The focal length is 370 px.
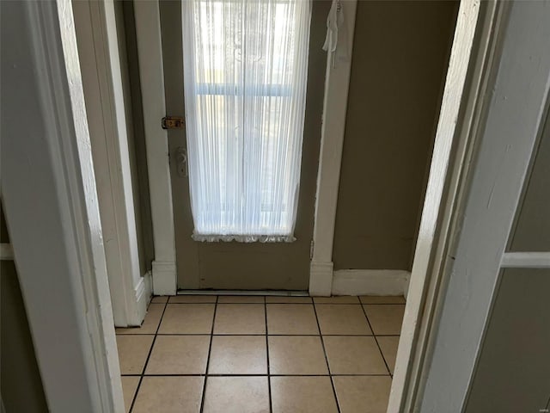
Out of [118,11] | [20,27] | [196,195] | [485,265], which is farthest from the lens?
[196,195]

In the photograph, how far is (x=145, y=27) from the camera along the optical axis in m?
1.75

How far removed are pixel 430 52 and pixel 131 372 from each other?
2.11 metres

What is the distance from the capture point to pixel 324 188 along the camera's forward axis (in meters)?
2.05

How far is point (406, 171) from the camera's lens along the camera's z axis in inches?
81.6

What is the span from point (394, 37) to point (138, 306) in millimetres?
1902

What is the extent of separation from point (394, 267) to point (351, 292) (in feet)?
1.01

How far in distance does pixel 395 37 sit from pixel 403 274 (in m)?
1.35

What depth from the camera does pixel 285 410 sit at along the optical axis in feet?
4.98

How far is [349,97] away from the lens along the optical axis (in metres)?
1.92

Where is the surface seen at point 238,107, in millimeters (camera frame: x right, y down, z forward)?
(-184, -501, 1868)

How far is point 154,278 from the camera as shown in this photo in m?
2.21

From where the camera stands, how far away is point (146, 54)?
1792mm

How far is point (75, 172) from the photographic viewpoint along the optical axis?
28.0 inches

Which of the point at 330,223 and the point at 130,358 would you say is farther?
the point at 330,223

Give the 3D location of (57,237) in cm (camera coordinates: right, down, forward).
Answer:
(-42, 6, 72)

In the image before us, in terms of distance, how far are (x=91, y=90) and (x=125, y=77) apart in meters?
0.24

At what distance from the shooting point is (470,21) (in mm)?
673

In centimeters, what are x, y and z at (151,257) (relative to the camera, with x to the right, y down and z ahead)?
(-72, 30, 217)

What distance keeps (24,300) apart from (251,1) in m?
1.53

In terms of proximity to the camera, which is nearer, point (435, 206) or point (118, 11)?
point (435, 206)

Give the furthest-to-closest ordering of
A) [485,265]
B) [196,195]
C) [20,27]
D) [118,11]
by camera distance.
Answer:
[196,195] → [118,11] → [485,265] → [20,27]

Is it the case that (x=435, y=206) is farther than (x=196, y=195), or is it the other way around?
(x=196, y=195)
